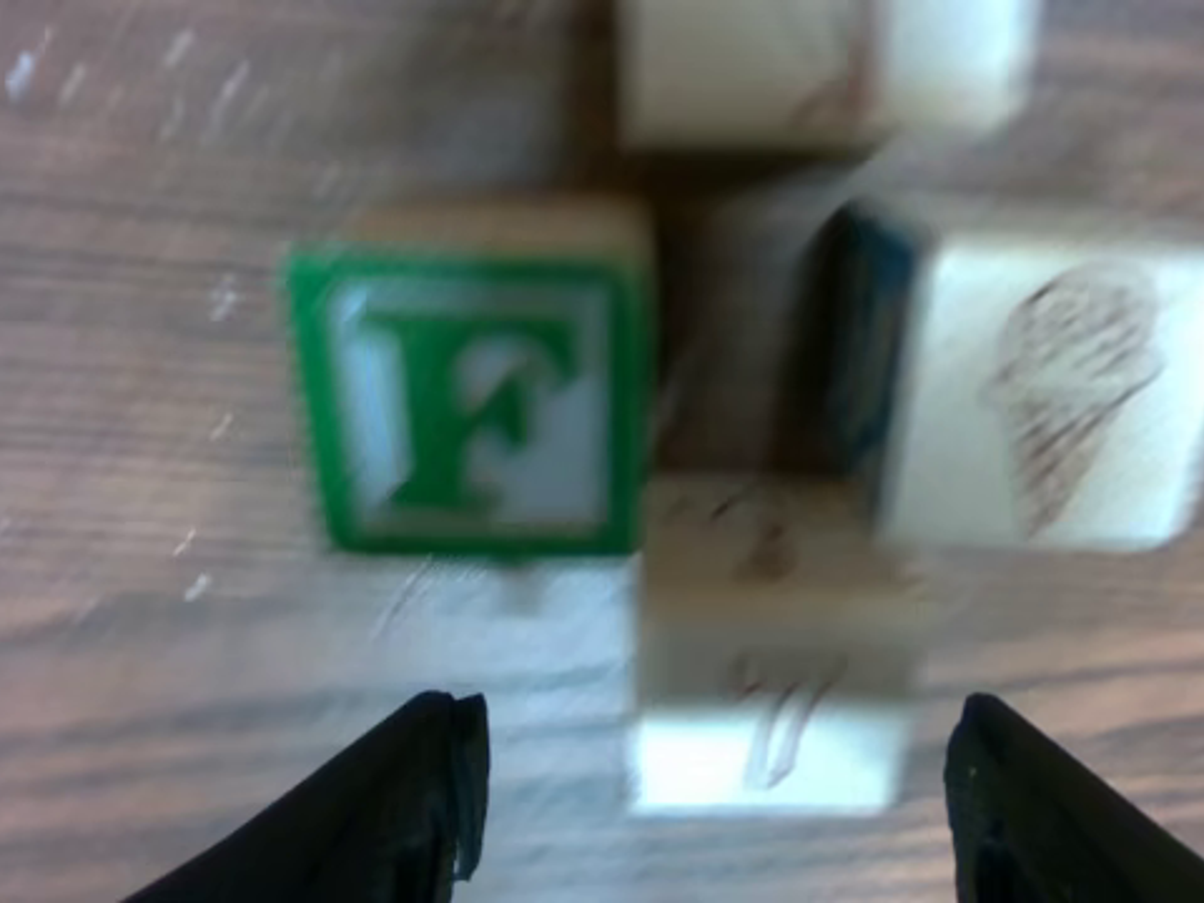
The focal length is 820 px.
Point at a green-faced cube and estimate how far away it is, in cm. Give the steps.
Pixel: (472, 334)
Edges: (307, 389), (648, 378)
Span in pixels = √((648 - 307)² + (389 - 378)²) = 341 px
True span ≈ 2.9 cm
Depth = focal length × true span / span in pixels = 820 × 2.9 / 341 = 7.0 cm
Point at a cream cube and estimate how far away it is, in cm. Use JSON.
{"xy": [1052, 324], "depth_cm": 7.1}
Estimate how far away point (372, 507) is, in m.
0.075
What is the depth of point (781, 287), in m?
0.099
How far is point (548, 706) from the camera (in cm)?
12.3
